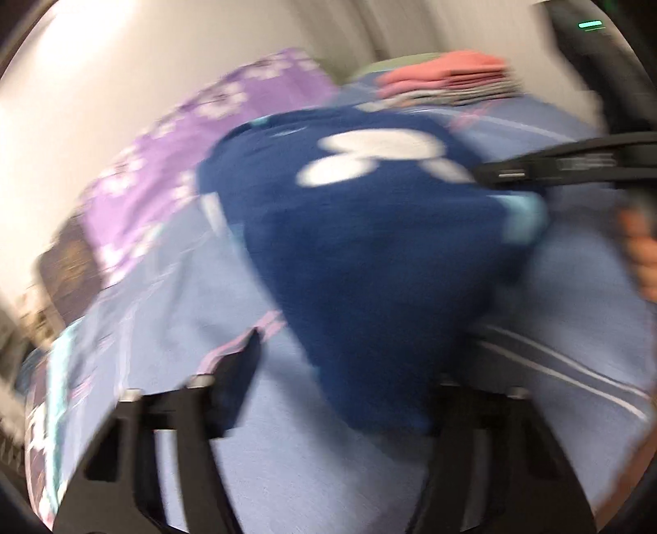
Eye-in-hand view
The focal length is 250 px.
Give me the depth of the spot at 174,81. Answer in cm. Tell me briefly. -> Maybe 85 centimeters.
Which one is closer to the lens, the spot at 150,105 or the spot at 514,115, in this image? Tell me briefly. -> The spot at 514,115 is nearer.
Looking at this photo, what's the depth of the spot at 504,177, in cm? Tell me briefly. -> I'd say 12 centimeters.
Of the two, the spot at 315,72 and the spot at 383,452, which one is farther back? Tell me briefly. -> The spot at 315,72 is the farther one.
does the camera sit more than 48 centimeters from the spot at 246,275 -> No.
